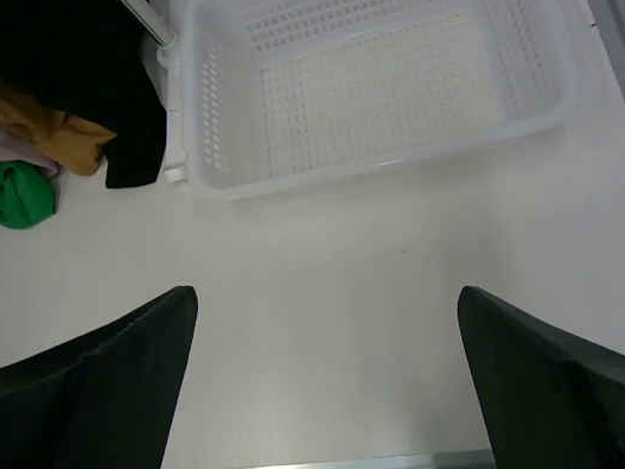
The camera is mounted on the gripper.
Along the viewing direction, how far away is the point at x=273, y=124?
It's about 54.8 centimetres away.
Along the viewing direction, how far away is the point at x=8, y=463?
It's about 6.6 centimetres away.
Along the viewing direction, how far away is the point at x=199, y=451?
It's about 46.1 centimetres away.
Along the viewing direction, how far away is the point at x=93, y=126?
It's about 56.4 centimetres away.
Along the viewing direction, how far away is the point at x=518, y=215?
It's about 44.1 centimetres away.
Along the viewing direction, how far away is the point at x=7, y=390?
It's about 7.3 centimetres away.
